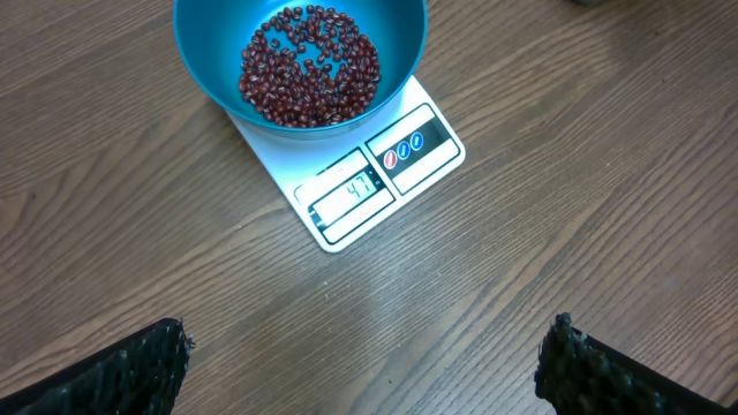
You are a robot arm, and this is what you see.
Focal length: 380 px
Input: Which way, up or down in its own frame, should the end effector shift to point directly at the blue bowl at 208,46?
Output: In gripper coordinates, the vertical direction toward the blue bowl at 208,46 is up.
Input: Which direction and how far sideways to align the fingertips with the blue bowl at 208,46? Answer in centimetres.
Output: Compared with the fingertips, the blue bowl at 208,46 sits off to the side by 12 centimetres to the left.
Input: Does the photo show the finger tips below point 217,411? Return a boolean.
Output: False.
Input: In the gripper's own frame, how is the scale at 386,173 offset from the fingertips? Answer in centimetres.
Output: Using the gripper's own axes, the move from the fingertips to the scale at 386,173 is 1 centimetre to the right, 4 centimetres down and 23 centimetres forward.
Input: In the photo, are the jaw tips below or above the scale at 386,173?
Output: In the photo, the jaw tips are below the scale at 386,173.
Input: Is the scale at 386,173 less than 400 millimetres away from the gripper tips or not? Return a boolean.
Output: true
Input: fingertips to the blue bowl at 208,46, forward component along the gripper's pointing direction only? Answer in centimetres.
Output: Moving straight along its axis, the tool tip reaches the level of the blue bowl at 208,46 after 22 centimetres.
